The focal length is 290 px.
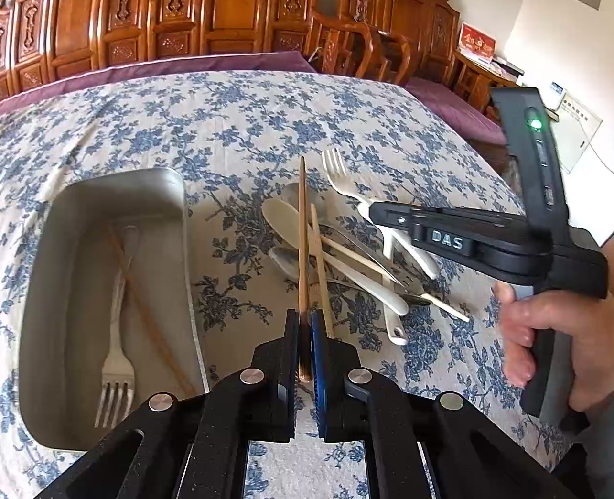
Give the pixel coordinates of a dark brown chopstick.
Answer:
(303, 231)

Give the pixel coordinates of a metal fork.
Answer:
(114, 350)

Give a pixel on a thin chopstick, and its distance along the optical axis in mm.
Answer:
(148, 317), 190 mm

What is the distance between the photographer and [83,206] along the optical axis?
0.20 meters

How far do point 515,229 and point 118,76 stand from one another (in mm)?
1135

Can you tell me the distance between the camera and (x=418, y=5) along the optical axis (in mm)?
990

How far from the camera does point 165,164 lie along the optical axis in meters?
0.30

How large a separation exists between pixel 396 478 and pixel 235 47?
1.30 metres

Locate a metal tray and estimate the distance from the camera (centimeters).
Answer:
(67, 283), 18.2 centimeters

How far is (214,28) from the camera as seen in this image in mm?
883

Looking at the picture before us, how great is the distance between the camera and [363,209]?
290 mm

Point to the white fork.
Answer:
(337,168)

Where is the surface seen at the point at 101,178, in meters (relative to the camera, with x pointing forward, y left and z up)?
(0.200, 0.174, 0.060)

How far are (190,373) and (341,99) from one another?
52.0 cm

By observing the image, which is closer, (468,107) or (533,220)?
(533,220)

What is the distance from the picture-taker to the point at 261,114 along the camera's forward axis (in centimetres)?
41.0

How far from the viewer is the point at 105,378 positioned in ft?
0.50

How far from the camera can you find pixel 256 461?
0.15 meters

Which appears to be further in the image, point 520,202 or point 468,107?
point 468,107

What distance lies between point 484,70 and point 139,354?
160.8 cm

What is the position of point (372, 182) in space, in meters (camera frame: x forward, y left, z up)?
(0.344, -0.080, 0.081)

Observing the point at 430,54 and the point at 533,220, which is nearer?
the point at 533,220
